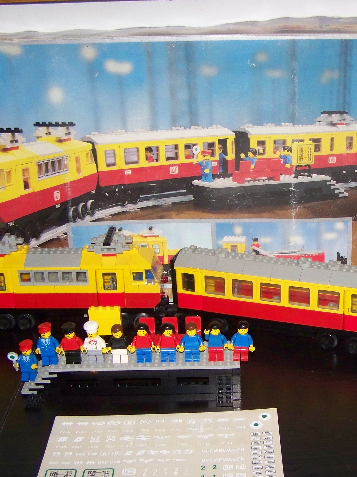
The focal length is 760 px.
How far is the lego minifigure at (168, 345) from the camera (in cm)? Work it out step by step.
Opposite edges: (169, 322), (163, 362)
Real span: about 4.1 cm
Span in pixels = sqrt((169 - 163)^2 + (362 - 322)^2) = 40 px
Distance from the camera = focal length * real span / span in pixels = 760 * 4.1 / 40 = 77.9 cm
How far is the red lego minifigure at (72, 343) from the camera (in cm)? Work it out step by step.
Opposite edges: (71, 322), (71, 364)
Real span: about 4.2 cm
Span in pixels = 364 - 322 = 42 px
Distance from the camera = focal length * real span / span in pixels = 760 * 4.2 / 42 = 76.0 cm
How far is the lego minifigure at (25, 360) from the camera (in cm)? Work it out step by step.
Opposite edges: (23, 340), (34, 381)
Real span: about 4.3 cm
Span in pixels = sqrt((34 - 23)^2 + (381 - 340)^2) = 42 px
Distance from the camera = focal length * real span / span in pixels = 760 * 4.3 / 42 = 77.8 cm
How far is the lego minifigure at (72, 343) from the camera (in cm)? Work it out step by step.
Opposite edges: (70, 322), (70, 363)
Real span: about 4.2 cm
Span in pixels = 363 - 322 = 41 px
Distance from the camera = focal length * real span / span in pixels = 760 * 4.2 / 41 = 77.9 cm
